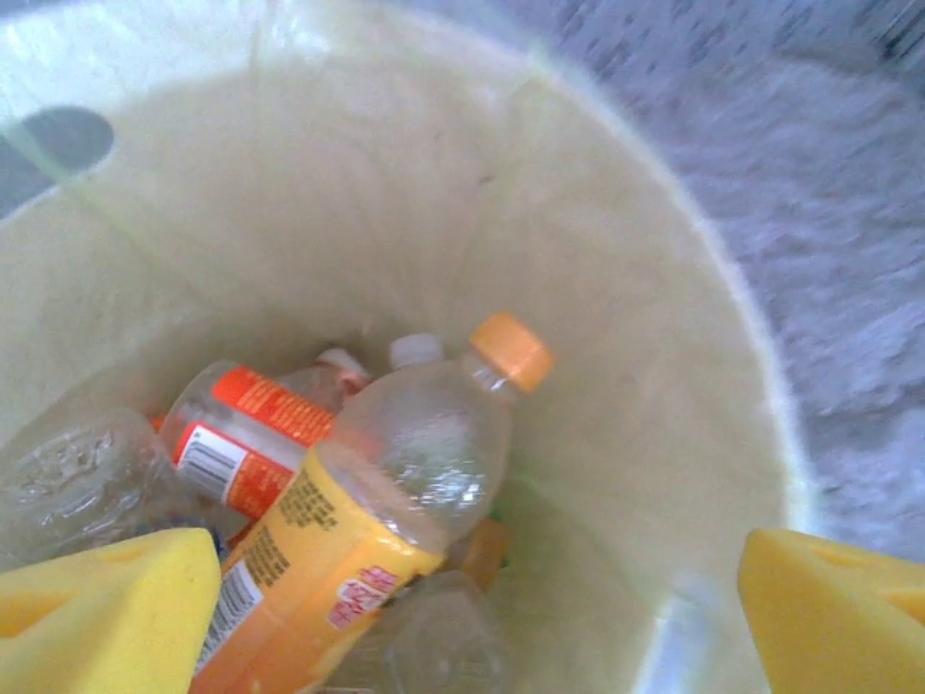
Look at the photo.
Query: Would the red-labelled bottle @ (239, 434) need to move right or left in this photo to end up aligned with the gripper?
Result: right
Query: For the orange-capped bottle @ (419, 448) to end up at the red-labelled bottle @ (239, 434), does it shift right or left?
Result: left
